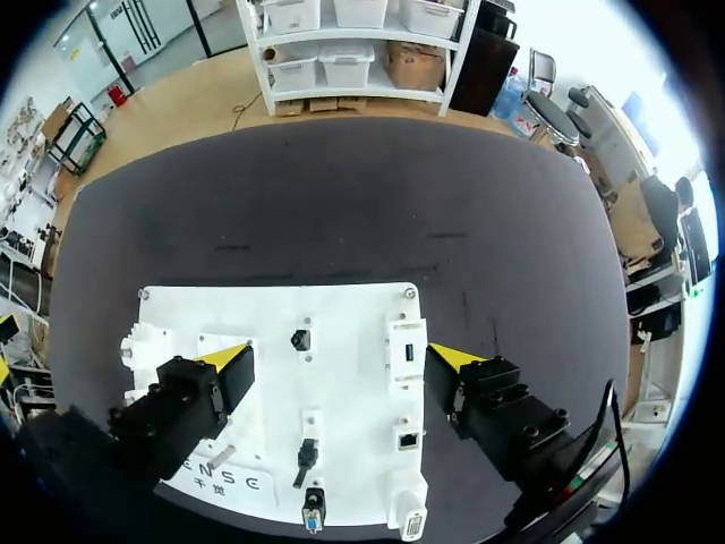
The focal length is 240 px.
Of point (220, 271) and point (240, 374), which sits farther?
point (220, 271)

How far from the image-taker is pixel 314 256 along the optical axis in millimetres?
218

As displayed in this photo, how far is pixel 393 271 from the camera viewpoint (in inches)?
8.44

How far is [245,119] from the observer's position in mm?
1167

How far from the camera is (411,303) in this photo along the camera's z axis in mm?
196

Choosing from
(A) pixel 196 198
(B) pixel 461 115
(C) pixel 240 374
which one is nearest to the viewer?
(C) pixel 240 374

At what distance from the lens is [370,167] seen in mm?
249

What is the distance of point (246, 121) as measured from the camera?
3.810 feet

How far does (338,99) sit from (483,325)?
4.638ft

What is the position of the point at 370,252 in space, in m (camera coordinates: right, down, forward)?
(0.020, -0.012, 0.220)

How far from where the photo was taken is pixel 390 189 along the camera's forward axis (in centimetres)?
24.0

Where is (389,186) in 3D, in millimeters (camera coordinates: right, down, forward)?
(42, -83, 242)

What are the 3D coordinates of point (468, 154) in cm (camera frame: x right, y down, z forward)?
(15.5, -14.4, 26.2)

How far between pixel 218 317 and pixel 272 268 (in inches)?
2.76

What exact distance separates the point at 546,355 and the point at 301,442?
0.878ft

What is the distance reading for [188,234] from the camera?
22.4 cm

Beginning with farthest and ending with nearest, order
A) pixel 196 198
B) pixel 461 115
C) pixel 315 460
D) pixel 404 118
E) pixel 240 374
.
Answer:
pixel 461 115 → pixel 404 118 → pixel 196 198 → pixel 315 460 → pixel 240 374

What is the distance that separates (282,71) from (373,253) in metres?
1.268

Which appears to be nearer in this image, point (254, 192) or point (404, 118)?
point (254, 192)

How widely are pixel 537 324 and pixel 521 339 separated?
3.0cm

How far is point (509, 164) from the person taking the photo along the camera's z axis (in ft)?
0.856

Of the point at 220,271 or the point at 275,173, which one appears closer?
the point at 220,271

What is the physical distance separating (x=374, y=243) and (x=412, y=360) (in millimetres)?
111
